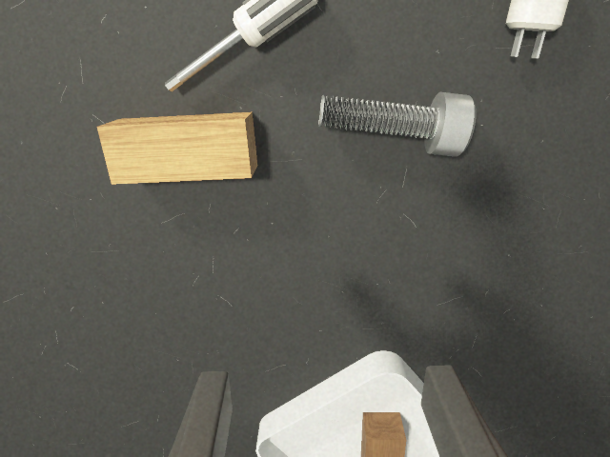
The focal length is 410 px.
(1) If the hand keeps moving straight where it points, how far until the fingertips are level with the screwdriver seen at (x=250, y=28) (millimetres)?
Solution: 157
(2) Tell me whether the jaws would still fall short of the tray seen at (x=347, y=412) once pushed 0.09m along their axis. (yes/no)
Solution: yes
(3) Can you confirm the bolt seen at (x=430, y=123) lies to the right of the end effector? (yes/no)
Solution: yes
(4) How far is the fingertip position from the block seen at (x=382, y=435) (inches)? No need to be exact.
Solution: 10
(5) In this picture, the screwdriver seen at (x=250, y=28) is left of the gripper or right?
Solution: left
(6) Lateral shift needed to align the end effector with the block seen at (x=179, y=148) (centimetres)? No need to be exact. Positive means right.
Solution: -8
